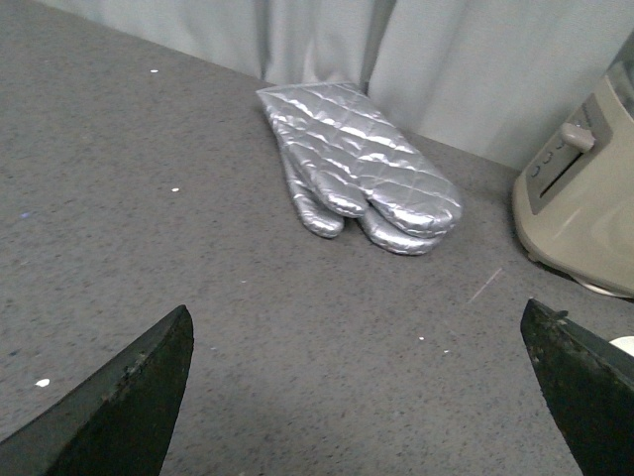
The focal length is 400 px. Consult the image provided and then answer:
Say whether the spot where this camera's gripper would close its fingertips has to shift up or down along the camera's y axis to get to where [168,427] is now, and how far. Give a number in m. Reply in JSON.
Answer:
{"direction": "down", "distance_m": 0.022}

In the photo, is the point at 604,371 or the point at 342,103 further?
the point at 342,103

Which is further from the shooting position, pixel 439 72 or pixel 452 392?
pixel 439 72

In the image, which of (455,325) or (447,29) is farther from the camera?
(447,29)

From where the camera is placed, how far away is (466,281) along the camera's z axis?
1.359 ft

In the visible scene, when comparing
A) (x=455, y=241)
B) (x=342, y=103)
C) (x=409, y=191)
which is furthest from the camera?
(x=342, y=103)

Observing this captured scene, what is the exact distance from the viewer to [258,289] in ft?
1.138

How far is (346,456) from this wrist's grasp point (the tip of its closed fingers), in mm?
219

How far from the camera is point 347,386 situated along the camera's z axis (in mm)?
310

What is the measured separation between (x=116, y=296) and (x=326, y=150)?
0.848 ft

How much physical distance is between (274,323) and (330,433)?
95mm

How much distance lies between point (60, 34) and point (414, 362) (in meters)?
0.600

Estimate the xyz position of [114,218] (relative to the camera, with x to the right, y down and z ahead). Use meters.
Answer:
(-0.184, -0.023, 0.358)

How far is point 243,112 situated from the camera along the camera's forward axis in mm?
509

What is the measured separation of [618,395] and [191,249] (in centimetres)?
33.2

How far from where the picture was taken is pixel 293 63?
1.814ft

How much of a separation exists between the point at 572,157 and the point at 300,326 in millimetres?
321

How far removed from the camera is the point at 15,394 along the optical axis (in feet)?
0.834

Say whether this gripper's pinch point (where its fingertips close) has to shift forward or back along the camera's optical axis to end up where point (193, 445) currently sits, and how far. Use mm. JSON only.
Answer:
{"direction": "forward", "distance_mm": 158}

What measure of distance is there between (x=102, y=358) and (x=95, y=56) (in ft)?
1.384

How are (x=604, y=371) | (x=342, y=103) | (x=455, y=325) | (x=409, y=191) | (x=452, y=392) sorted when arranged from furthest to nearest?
1. (x=342, y=103)
2. (x=409, y=191)
3. (x=455, y=325)
4. (x=452, y=392)
5. (x=604, y=371)

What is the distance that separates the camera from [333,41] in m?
0.505

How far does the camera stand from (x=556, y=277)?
0.453 meters

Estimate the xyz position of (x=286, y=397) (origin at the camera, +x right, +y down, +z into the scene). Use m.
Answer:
(-0.022, 0.114, 0.293)

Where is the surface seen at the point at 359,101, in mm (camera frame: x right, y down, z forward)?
(55, -184, 511)

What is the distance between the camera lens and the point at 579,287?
451 millimetres

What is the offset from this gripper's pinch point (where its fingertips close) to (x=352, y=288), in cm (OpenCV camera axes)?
(2.3, 2.3, 27.1)
